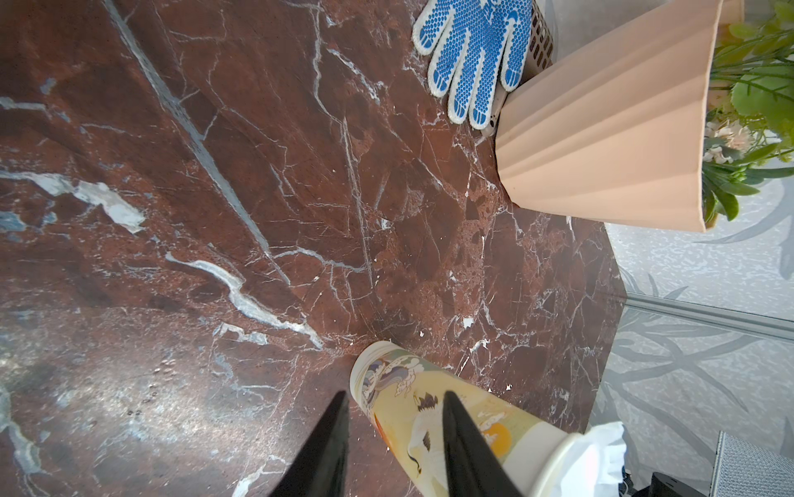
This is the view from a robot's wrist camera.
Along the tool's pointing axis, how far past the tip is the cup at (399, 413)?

61 mm

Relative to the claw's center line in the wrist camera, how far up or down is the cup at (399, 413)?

95 mm down

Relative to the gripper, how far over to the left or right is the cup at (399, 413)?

4 mm right

